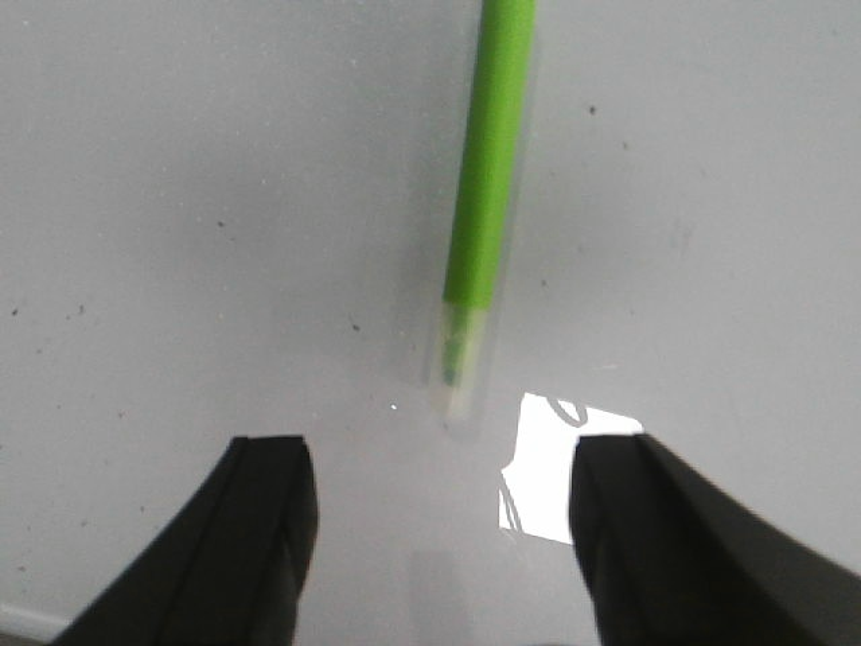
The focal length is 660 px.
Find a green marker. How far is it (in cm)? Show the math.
Pixel: (476, 229)
Edges: (459, 190), (507, 196)
Size in the image = √((507 − 459)² + (196 − 190)²) = 48 px
True size ≈ 1.5 cm
Distance = focal length × true size / size in the image = 660 × 1.5 / 48 = 20.6 cm
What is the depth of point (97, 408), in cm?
23.2
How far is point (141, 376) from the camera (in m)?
0.229
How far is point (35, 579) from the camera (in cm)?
23.9
